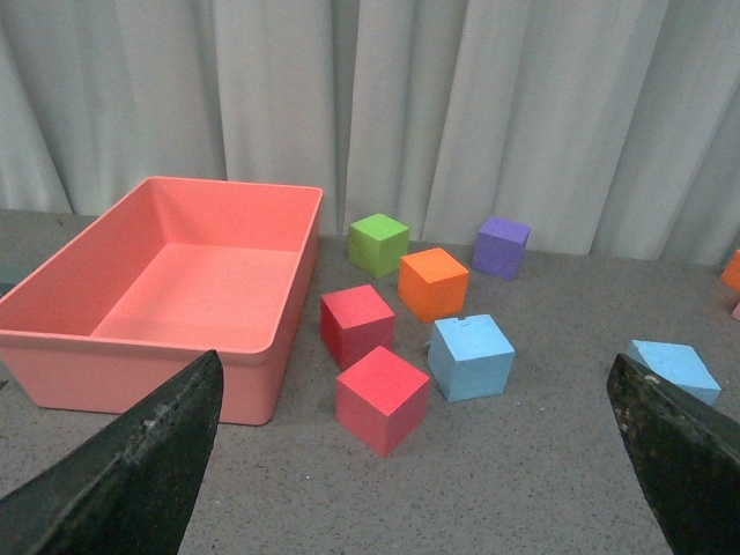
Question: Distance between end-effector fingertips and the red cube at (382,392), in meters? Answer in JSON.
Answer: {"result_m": 0.295}

